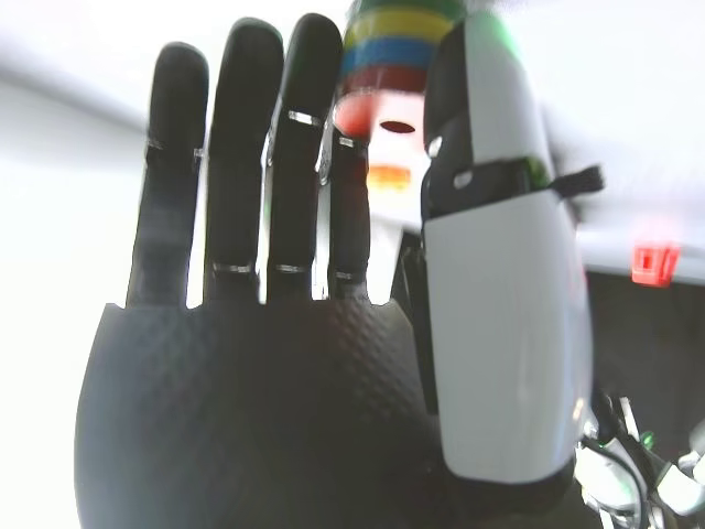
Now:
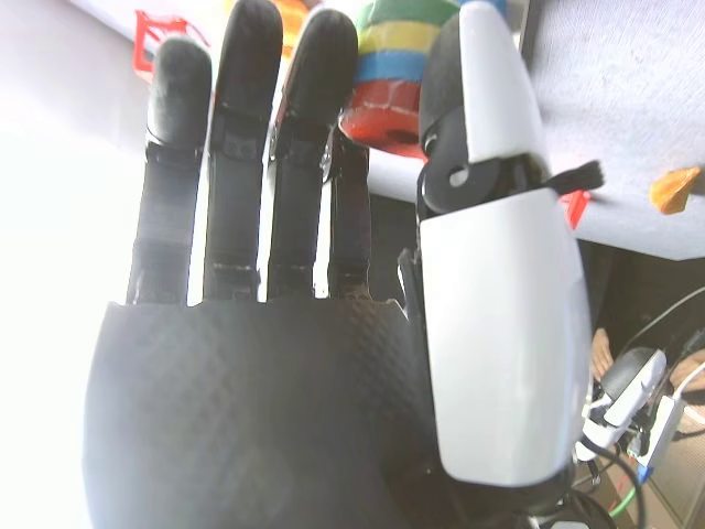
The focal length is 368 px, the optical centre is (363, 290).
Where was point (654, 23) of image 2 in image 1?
[638, 155]
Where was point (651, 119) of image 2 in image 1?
[682, 202]
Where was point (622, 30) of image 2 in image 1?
[617, 159]
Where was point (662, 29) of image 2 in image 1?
[646, 157]
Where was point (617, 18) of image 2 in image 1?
[609, 154]
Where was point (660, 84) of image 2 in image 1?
[671, 182]
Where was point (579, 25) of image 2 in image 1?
[584, 159]
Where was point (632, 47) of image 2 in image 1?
[632, 166]
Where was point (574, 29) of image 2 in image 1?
[581, 161]
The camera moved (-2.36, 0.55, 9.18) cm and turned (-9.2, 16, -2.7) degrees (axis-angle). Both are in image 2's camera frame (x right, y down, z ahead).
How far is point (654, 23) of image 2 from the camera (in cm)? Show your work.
Match in image 1: (638, 155)
Lens distortion: too large to triangulate
Depth ≈ 16.7 cm
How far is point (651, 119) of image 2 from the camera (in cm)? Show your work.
Match in image 1: (682, 202)
Lens distortion: too large to triangulate
Depth ≈ 25.0 cm
